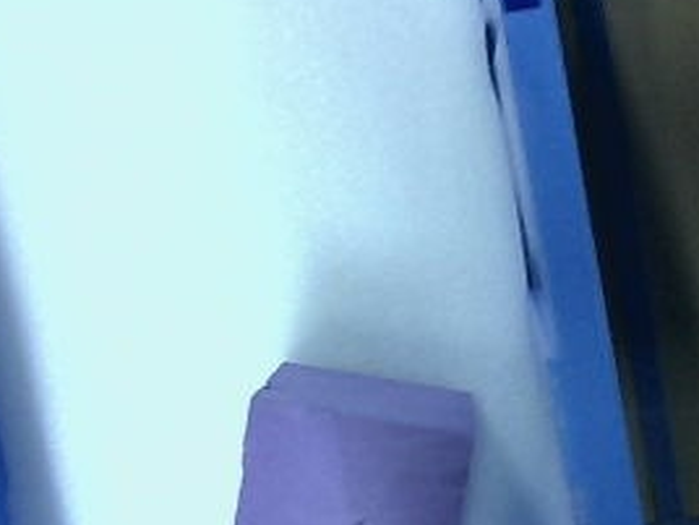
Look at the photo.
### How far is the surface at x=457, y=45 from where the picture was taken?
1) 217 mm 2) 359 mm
2

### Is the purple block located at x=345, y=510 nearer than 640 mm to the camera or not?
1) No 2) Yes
2

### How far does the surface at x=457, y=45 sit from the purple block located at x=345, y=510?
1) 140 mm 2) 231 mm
1

